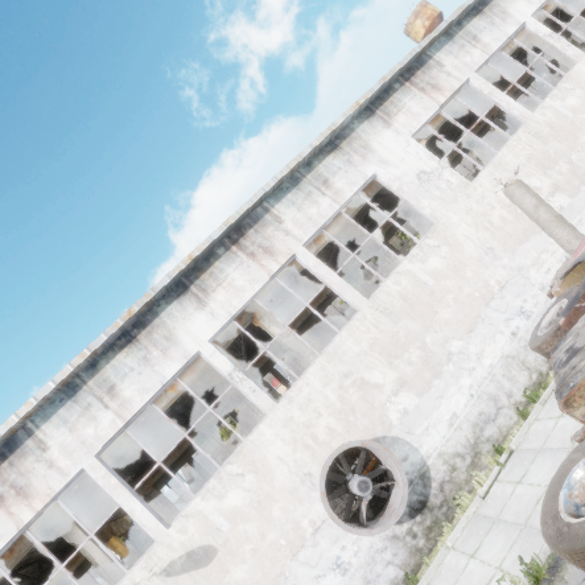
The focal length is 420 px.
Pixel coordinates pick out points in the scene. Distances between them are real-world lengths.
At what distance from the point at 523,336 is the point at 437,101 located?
28.9ft

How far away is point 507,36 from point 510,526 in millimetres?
17491

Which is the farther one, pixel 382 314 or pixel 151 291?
pixel 382 314

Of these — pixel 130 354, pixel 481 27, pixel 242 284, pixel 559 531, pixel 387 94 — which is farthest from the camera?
pixel 481 27

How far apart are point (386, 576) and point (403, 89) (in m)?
15.5

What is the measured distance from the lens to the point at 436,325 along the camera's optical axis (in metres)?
12.6

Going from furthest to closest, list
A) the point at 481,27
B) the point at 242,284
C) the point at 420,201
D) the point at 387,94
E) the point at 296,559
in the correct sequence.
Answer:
the point at 481,27
the point at 387,94
the point at 420,201
the point at 242,284
the point at 296,559

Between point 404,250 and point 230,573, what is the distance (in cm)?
3940

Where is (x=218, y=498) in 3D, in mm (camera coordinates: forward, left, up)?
(10220, 1872, -5220)

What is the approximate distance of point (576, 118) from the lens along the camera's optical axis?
16119 millimetres

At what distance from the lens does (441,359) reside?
12178 mm

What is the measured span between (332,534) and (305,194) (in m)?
9.87

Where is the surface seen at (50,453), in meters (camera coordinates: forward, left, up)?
(10.24, 6.09, -4.08)

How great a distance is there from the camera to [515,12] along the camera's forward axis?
17851 millimetres

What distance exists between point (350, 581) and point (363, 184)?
11.5m

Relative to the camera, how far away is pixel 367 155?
1460 centimetres

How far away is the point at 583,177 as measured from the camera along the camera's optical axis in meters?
15.1

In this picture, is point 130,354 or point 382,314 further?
point 382,314

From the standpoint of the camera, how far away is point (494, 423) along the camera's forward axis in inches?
458

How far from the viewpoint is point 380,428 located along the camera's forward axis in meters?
11.3

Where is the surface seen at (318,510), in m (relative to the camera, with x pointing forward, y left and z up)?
(10.34, -0.67, -5.58)

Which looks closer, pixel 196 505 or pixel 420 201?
pixel 196 505

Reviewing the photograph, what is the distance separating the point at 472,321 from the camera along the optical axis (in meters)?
12.7
